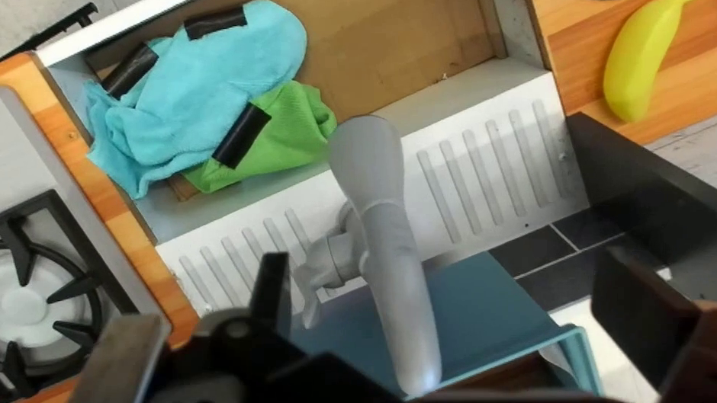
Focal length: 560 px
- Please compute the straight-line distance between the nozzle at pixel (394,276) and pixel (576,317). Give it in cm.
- Around 20.5 cm, point to point.
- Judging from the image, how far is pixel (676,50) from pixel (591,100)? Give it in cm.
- My estimate is 6.6 cm.
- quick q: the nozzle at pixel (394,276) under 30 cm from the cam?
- Yes.
